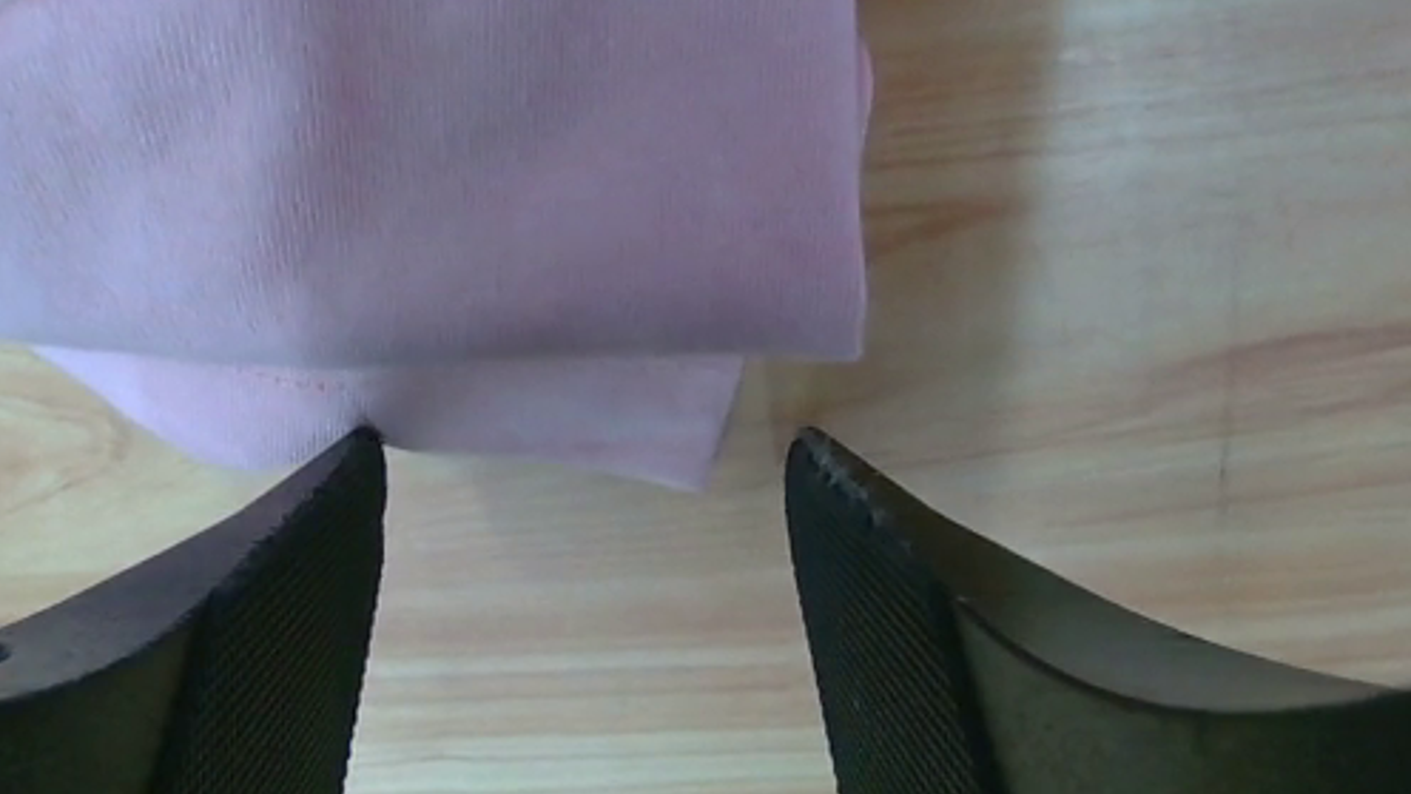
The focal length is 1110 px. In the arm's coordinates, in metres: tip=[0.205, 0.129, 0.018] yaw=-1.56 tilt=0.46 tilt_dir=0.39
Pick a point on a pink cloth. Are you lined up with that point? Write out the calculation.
Pink cloth: at (314, 41)
Where the gripper would land: (593, 459)
Error right in the image ~ -0.014 m
Error up in the image ~ 0.064 m
Image right, in the arm's axes = (cos(yaw), sin(yaw)) = (cos(-1.56), sin(-1.56)) = (0.011, -1.000)
Image up, in the arm's axes = (-sin(yaw), cos(yaw)) = (1.000, 0.011)
Move = error right * image right + error up * image up = -0.014 * (0.011, -1.000) + 0.064 * (1.000, 0.011) = (0.064, 0.015) m
Goal = tip + move = (0.205, 0.129) + (0.064, 0.015) = (0.269, 0.144) m
Distance to move = sqrt(0.064**2 + 0.015**2) = 0.066 m
Lined up (within 0.02 m)? 0.066 >= 0.02, so no
